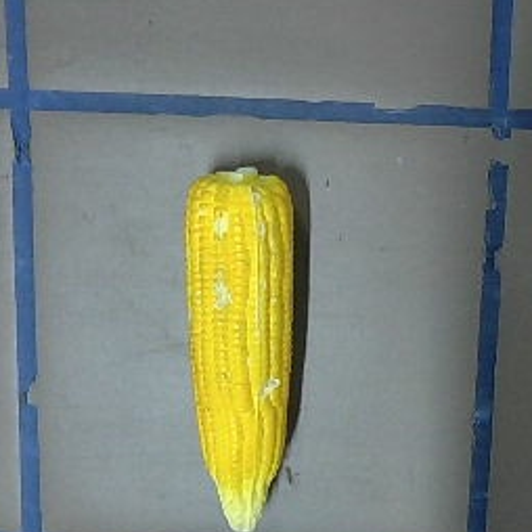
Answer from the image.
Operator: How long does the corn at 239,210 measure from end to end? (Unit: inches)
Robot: 7.1 inches
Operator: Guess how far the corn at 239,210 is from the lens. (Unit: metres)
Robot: 0.444 metres
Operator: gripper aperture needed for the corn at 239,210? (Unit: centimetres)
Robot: 4.6 centimetres
